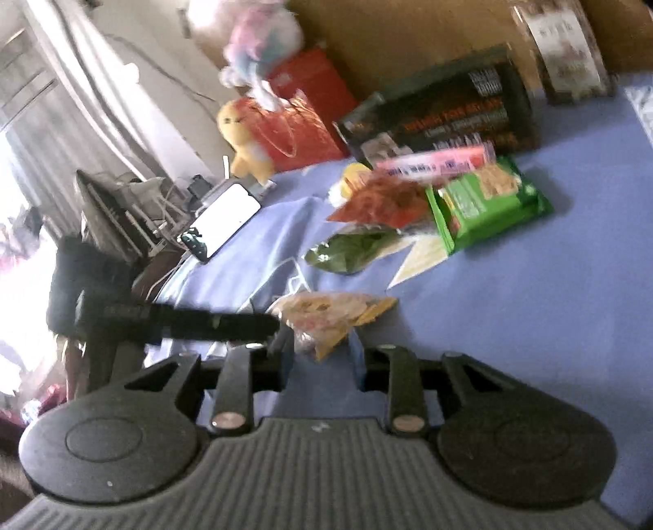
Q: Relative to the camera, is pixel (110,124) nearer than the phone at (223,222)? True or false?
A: False.
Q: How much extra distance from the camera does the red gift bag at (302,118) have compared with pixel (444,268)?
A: 0.299 m.
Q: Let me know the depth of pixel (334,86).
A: 0.454 m.
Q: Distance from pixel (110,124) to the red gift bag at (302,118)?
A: 0.943 m.
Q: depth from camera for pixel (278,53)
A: 0.402 m.
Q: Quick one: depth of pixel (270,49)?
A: 0.392 m.
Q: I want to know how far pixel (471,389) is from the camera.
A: 0.064 m.
